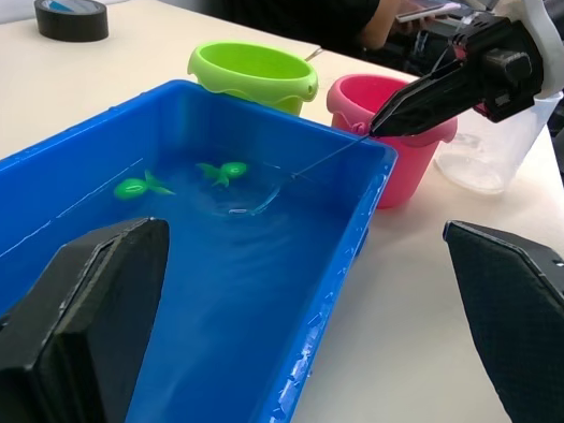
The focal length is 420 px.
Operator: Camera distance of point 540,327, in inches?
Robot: 2.6 in, roughly.
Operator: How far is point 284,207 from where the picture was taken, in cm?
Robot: 34.1 cm or so.
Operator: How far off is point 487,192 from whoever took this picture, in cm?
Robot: Roughly 43.0 cm.
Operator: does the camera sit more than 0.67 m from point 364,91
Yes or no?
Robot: no
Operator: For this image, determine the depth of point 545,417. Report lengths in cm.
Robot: Roughly 6.4 cm.
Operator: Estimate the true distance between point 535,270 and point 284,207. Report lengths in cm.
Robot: Roughly 27.5 cm in a straight line.
